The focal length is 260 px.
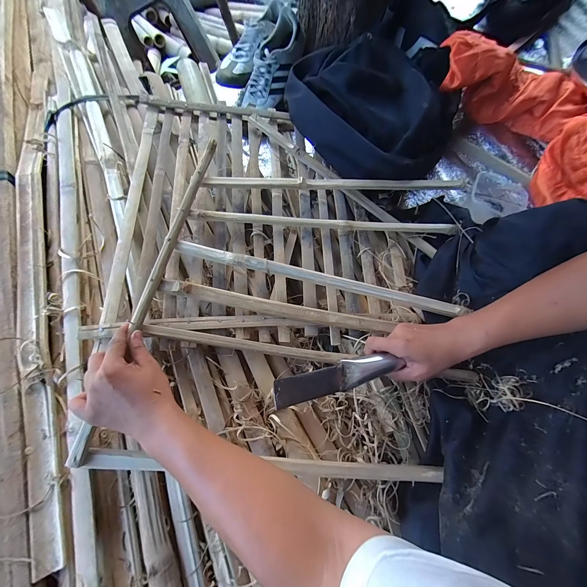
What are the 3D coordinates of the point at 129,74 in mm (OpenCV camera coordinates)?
(-373, -500, 583)

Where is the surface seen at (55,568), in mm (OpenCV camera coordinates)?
(-269, 311, 289)

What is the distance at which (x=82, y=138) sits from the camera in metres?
0.50

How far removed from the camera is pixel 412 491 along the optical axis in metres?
0.38

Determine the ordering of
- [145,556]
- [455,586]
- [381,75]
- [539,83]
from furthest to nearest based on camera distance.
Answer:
[539,83], [381,75], [145,556], [455,586]

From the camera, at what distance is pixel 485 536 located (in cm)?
29.0

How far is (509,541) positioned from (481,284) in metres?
0.32

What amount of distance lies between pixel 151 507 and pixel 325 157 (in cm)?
63.6

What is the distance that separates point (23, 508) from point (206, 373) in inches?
9.51

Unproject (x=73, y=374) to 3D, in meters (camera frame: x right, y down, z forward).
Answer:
(-0.303, 0.112, 0.352)

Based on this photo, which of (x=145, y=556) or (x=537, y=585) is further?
(x=145, y=556)

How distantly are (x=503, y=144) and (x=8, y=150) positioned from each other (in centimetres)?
102.1

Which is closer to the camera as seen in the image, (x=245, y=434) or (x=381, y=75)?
(x=245, y=434)

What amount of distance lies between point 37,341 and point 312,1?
3.067 ft

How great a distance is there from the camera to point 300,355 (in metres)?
0.38

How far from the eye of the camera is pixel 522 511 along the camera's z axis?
0.29 metres

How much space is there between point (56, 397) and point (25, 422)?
0.04m

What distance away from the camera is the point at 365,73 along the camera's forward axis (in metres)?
0.50

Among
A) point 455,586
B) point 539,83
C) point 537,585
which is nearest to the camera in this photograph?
point 455,586

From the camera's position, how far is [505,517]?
0.29 meters

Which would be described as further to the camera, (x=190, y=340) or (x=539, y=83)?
(x=539, y=83)

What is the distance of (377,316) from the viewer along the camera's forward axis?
430mm

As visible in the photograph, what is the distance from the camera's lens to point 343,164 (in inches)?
19.92
